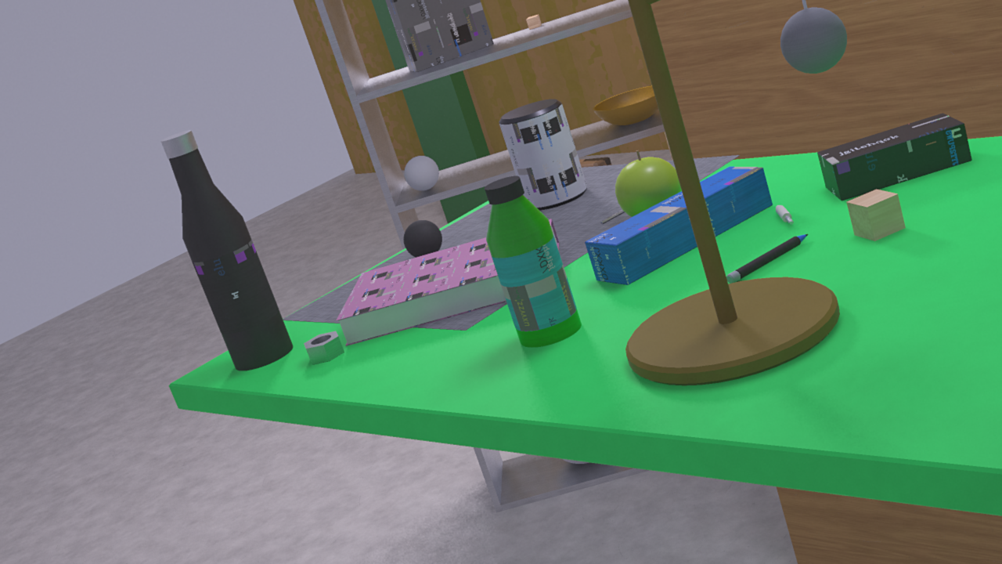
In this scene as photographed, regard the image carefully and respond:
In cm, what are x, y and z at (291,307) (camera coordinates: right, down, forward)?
(-75.0, 9.1, 459.1)

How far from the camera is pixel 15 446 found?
4.068 metres

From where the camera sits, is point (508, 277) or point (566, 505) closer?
point (508, 277)

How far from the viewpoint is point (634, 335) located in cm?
96.6

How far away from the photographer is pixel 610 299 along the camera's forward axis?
3.615 feet

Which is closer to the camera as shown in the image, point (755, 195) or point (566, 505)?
point (755, 195)

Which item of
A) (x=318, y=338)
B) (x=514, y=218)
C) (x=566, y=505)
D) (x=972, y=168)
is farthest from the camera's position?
(x=566, y=505)

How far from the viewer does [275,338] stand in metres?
1.235

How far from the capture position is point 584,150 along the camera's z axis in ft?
7.809

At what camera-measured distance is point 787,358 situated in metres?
0.867

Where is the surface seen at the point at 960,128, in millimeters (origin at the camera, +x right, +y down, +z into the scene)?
(408, -136, 1137)

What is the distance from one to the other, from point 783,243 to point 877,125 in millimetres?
640

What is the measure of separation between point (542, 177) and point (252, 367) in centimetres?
40.2

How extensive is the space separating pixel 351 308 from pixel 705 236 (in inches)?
16.91

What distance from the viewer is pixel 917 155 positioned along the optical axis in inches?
45.03

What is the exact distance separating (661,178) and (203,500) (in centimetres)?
220.4

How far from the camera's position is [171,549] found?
2.947m
